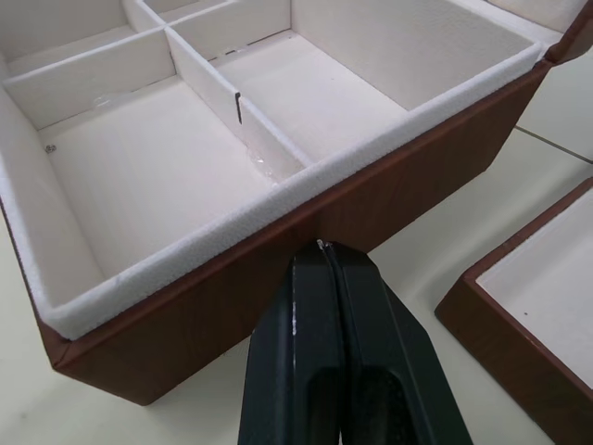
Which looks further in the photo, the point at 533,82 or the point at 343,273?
the point at 533,82

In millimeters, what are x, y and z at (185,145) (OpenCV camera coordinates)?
(-53, -35, 171)

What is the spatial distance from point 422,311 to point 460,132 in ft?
0.204

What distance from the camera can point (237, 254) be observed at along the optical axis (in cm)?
8.5

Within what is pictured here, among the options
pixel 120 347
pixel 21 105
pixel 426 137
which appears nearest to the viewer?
pixel 120 347

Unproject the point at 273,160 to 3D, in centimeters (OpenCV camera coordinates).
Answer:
(-1.0, -2.5, 15.2)

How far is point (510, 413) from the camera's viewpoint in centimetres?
11.1

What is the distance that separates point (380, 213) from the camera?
11.9cm

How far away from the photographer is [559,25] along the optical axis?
0.418ft

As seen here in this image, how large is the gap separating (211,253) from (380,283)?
0.039m

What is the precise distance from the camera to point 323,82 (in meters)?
0.197

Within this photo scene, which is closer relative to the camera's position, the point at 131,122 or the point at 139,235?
the point at 139,235

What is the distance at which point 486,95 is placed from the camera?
0.382 feet

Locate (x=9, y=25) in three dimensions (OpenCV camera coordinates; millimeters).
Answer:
(-160, -108, 199)

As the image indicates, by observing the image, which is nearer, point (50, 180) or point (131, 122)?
point (50, 180)

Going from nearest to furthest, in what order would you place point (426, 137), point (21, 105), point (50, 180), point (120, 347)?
1. point (120, 347)
2. point (426, 137)
3. point (50, 180)
4. point (21, 105)

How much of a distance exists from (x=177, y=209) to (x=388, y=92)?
12.0 cm

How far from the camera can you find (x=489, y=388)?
4.52 inches

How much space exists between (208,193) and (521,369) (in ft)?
0.417

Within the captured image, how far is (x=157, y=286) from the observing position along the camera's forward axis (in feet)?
0.259

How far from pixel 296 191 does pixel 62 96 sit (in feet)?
0.493

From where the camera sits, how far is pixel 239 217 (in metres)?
0.082

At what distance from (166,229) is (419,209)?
0.100m
